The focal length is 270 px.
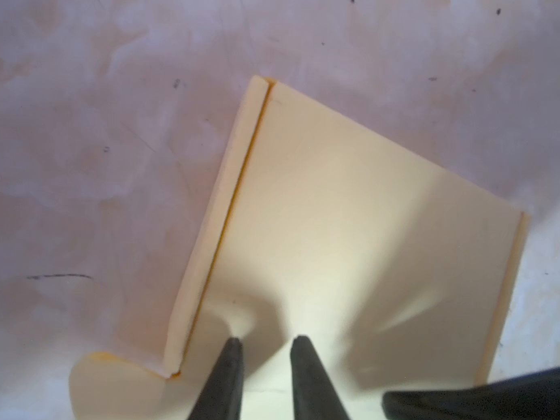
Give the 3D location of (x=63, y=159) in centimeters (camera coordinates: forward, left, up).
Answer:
(11.0, 9.1, 2.0)

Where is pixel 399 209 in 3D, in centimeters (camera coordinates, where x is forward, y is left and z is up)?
(11.2, -4.7, 0.1)

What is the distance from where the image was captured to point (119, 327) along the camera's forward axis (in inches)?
4.87

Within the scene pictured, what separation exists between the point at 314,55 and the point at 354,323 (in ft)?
0.401

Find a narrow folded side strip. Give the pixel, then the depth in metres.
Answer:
(210, 253), 0.093 metres

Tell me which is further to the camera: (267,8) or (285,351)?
(267,8)

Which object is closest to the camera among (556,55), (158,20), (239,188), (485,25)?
(239,188)

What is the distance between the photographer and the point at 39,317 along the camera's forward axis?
113mm

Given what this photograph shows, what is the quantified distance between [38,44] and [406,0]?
0.186 m

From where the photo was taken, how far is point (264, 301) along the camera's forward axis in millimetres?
100

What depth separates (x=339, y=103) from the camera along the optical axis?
0.491 ft

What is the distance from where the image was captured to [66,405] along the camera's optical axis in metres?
0.120

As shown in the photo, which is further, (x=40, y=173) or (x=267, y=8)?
(x=267, y=8)

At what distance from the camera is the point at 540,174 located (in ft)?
0.682

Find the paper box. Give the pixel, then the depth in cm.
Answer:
(358, 210), 10.6 cm

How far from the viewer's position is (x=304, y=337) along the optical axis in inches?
3.78

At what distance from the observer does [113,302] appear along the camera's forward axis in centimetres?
12.2

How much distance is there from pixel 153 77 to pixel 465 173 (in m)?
0.192

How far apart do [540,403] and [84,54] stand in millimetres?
219
